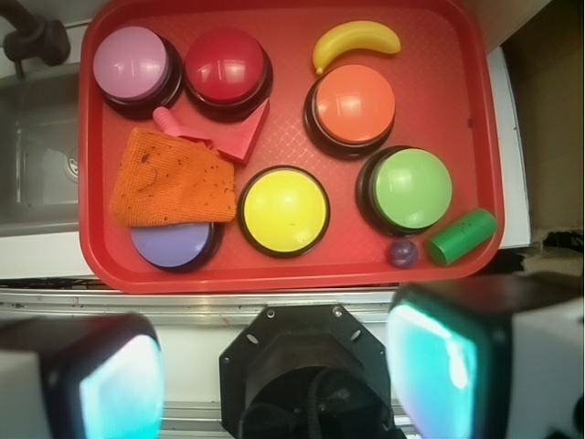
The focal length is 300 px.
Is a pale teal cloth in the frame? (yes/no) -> No.
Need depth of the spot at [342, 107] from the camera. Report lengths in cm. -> The distance from the camera to the spot at [342, 107] is 27.5 cm.
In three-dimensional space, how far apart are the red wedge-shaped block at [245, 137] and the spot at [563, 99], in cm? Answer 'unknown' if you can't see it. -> The spot at [563, 99] lies at a distance from the red wedge-shaped block at [245, 137] of about 31.6 cm.
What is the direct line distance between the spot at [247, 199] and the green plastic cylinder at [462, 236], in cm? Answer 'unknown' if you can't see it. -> The direct distance between the spot at [247, 199] and the green plastic cylinder at [462, 236] works out to 20.8 cm.
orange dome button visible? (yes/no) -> Yes.
